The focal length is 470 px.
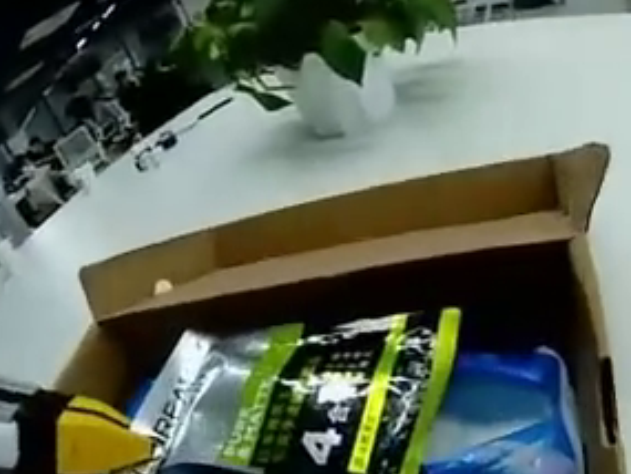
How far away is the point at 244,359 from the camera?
0.677 ft

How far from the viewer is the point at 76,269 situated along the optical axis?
74.6 centimetres

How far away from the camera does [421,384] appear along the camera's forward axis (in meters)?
0.159

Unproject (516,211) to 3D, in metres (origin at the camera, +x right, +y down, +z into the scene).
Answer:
(0.139, -0.021, 0.304)

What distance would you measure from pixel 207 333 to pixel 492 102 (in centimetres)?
44.5

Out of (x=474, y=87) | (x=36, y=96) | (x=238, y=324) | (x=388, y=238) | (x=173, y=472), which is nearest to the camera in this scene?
(x=173, y=472)

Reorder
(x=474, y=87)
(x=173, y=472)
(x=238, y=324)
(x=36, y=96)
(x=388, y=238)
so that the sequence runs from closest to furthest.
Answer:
(x=173, y=472), (x=238, y=324), (x=388, y=238), (x=474, y=87), (x=36, y=96)

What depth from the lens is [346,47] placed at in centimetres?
47.6

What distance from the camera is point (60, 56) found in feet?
16.655

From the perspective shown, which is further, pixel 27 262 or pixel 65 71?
pixel 65 71

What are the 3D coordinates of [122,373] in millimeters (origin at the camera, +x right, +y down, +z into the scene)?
(-134, 88, 290)

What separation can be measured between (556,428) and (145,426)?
183 mm

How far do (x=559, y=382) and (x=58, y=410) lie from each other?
0.217 metres

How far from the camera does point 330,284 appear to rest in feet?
0.686

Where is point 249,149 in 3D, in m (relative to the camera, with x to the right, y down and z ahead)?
(-0.114, -0.150, 0.781)

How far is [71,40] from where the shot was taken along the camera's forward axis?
16.717 feet

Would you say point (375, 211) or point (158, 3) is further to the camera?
point (158, 3)

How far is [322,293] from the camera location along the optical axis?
214 millimetres

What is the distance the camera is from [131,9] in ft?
17.417

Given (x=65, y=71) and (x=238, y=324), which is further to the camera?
(x=65, y=71)

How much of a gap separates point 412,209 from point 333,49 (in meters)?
0.234

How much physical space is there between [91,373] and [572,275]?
0.912 ft

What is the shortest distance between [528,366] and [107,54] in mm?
6400
